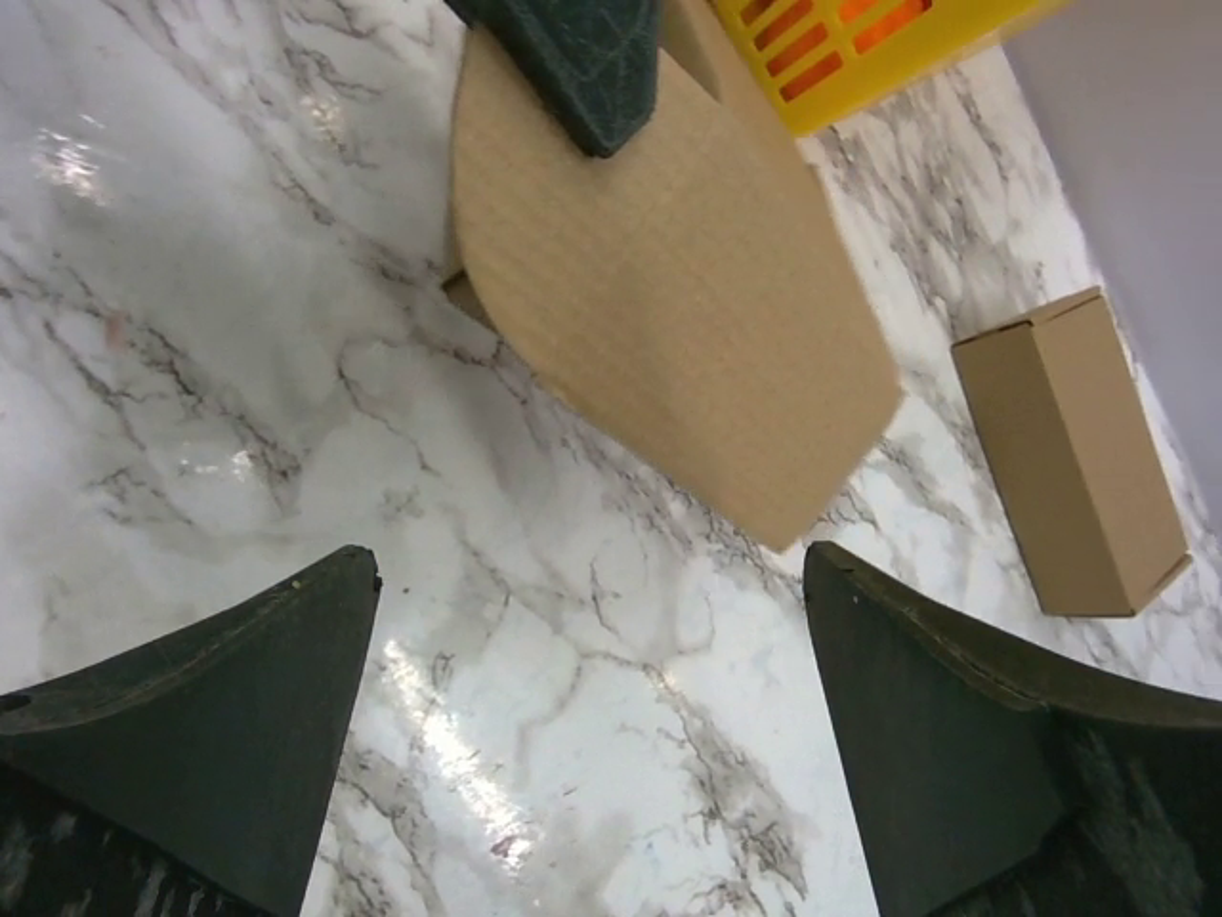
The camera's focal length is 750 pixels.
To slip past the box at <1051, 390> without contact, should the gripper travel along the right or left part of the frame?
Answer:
left
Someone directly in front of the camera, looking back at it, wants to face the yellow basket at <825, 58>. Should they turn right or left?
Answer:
left
